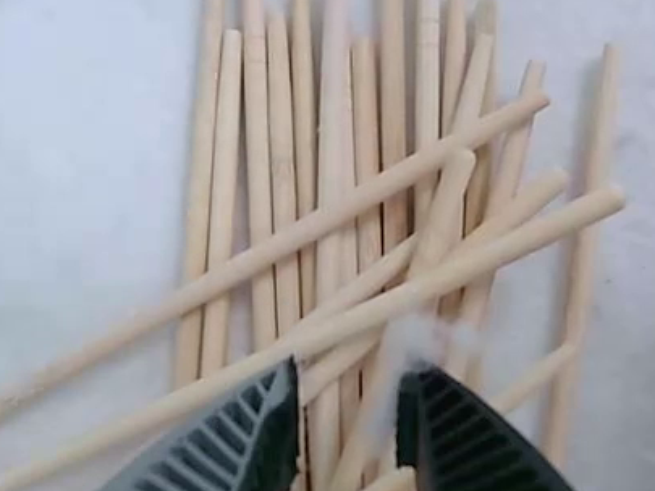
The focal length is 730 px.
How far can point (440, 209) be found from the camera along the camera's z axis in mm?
159

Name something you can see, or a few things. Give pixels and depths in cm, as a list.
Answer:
- wooden chopsticks [358, 157]: 16.6 cm

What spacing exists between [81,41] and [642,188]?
0.446 feet

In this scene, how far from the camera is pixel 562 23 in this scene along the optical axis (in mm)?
169

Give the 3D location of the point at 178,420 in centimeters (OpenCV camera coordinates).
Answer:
(-3.4, 4.0, 16.9)

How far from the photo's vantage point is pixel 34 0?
17.7 cm

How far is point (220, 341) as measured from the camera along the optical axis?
168 millimetres

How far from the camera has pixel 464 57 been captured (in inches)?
6.57

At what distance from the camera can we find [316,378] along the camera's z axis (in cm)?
16.1

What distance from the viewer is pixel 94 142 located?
0.18 meters

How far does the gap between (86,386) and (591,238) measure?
0.12m

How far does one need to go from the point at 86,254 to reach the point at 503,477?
0.12 meters

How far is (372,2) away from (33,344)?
0.11 m

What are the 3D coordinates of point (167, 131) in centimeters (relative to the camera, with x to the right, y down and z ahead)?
(-3.8, -2.7, 17.4)

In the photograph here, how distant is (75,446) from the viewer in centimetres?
17.2
